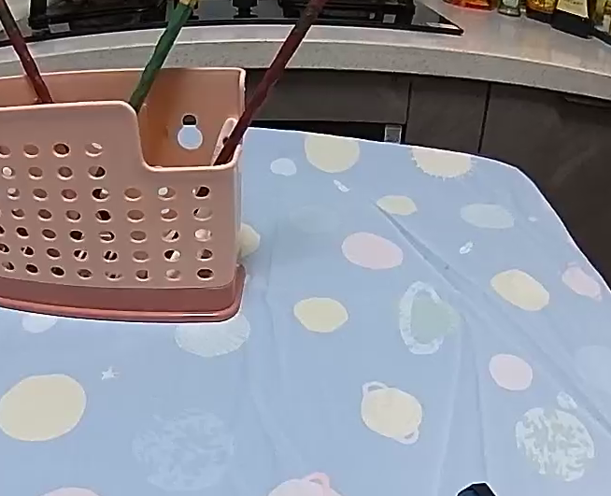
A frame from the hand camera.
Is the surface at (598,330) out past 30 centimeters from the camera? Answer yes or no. yes
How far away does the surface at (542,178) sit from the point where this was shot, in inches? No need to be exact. 35
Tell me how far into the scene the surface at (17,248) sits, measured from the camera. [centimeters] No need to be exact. 33
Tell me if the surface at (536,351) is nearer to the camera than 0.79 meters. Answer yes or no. yes
